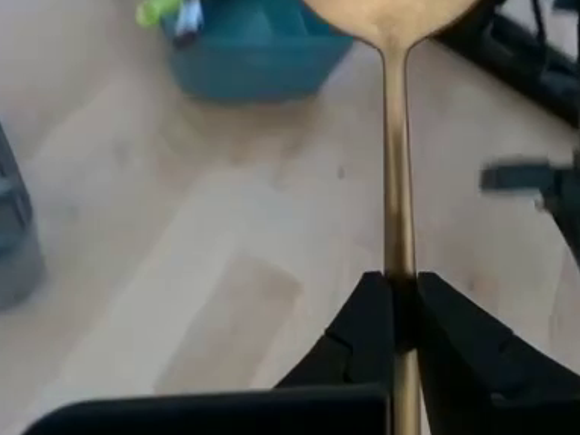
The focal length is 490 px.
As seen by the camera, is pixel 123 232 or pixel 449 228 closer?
pixel 123 232

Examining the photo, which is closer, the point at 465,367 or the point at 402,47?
the point at 465,367

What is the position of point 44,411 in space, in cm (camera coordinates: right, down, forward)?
(-12.5, 10.0, 27.3)

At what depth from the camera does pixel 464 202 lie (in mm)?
386

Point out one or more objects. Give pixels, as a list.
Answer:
- gold ladle (389, 108)

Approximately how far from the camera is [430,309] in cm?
8.3

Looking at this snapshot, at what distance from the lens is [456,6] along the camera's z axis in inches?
4.31

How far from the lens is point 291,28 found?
0.407m

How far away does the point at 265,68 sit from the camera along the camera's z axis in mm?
339

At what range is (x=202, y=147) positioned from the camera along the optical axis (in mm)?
354

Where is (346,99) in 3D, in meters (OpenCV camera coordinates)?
(0.047, -0.098, 0.401)

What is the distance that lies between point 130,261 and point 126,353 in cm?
5.5

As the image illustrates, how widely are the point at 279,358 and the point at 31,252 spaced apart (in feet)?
0.513

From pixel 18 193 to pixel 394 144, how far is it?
10.90 inches

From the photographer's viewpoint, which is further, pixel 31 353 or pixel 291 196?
pixel 291 196

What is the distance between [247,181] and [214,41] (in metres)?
0.095

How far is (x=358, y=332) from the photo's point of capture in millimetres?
76

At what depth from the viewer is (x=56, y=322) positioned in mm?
291
